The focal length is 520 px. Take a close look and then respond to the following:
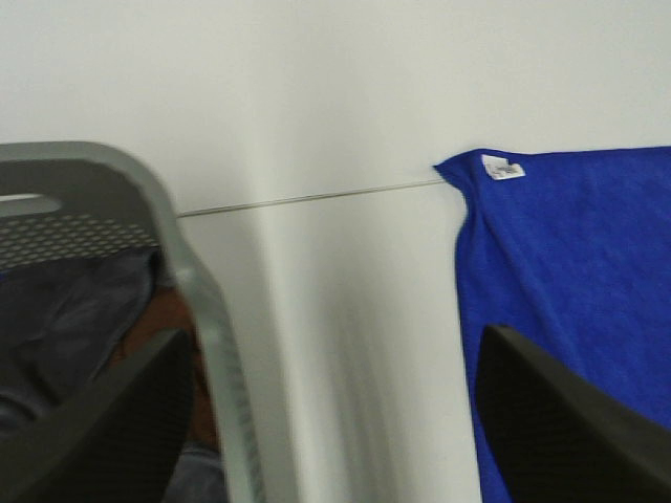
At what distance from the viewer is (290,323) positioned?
413mm

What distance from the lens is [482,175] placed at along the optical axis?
0.441 m

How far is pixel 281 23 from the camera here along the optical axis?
467mm

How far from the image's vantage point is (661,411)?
404 millimetres

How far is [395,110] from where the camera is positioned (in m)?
0.461

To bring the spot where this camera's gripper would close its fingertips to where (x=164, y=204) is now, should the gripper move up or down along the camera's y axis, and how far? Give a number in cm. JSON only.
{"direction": "up", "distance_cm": 4.2}

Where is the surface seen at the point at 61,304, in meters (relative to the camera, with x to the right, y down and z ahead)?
(-0.182, 0.051, 0.349)

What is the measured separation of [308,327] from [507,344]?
1.036ft

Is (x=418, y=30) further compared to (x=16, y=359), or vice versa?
(x=418, y=30)

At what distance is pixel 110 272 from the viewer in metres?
0.362

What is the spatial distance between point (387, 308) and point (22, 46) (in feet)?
1.232

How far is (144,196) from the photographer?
219 mm

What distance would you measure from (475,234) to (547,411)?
355 mm

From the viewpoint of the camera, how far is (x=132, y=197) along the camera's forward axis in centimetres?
25.0

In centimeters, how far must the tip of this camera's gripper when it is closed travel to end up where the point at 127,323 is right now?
27.1

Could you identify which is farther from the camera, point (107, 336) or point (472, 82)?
point (472, 82)

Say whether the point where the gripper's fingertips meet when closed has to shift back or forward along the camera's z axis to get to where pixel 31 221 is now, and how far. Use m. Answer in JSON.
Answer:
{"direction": "forward", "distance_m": 0.184}

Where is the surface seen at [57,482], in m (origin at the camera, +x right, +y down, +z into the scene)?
(-0.034, 0.031, 0.064)

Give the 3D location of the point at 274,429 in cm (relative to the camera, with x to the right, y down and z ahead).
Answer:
(-4.5, 15.1, 39.1)

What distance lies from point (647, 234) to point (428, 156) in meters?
0.196

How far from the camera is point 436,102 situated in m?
0.466

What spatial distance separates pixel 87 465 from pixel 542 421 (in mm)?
73

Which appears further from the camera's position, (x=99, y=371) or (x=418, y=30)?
(x=418, y=30)

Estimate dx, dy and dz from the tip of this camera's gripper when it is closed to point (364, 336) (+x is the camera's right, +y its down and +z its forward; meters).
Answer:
(0.025, 0.055, 0.292)

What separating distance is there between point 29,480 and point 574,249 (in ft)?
1.455
